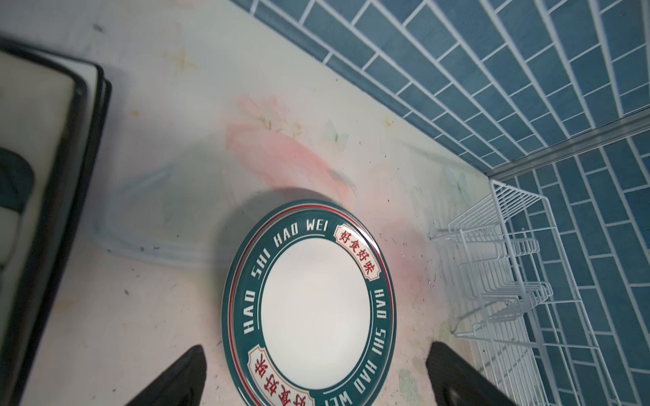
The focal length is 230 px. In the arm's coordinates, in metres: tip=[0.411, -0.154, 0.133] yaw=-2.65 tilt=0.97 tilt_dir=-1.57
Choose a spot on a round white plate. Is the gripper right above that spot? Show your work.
Round white plate: at (313, 302)
Going straight down, the gripper lands at: (235, 335)
Offset right in the image ≈ 0.085 m
Offset up in the image ≈ 0.024 m
Image right, in the arm's axes = (cos(yaw), sin(yaw)) = (cos(-2.65), sin(-2.65)) = (-0.882, -0.472)
Image up, in the arm's axes = (-sin(yaw), cos(yaw)) = (0.472, -0.882)
Move = offset right * image right + offset up * image up = 0.085 * (-0.882, -0.472) + 0.024 * (0.472, -0.882) = (-0.064, -0.061) m
Target = tip + move = (0.411, -0.154) + (-0.064, -0.061) = (0.347, -0.215) m
Distance to move = sqrt((-0.064)^2 + (-0.061)^2) = 0.088 m
Lined up (within 0.02 m)? 0.088 >= 0.02, so no
